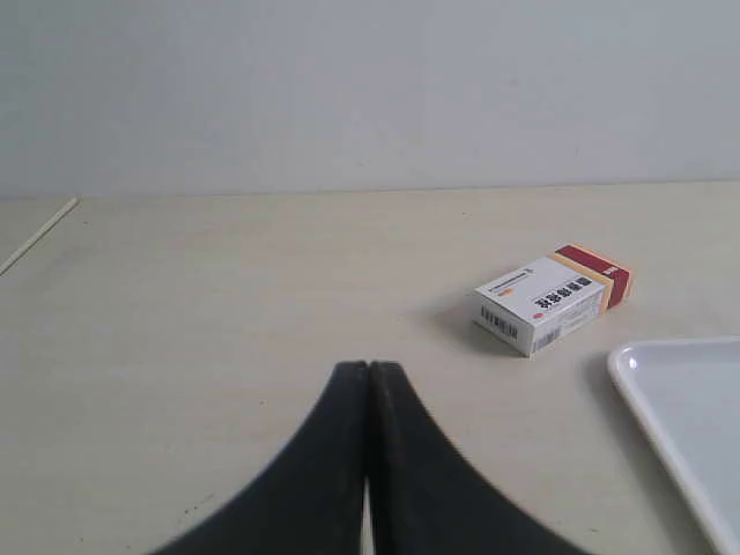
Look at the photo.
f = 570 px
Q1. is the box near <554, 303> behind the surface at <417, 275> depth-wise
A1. No

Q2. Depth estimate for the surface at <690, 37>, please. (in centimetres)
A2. Depth: 60.8 centimetres.

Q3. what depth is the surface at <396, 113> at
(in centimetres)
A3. Depth: 65.0 centimetres.

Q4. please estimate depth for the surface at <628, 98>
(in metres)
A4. Somewhere near 0.645 metres.

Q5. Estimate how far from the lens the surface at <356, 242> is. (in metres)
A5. Approximately 0.585 metres.

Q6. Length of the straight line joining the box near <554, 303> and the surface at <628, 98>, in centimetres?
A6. My estimate is 34.4 centimetres.

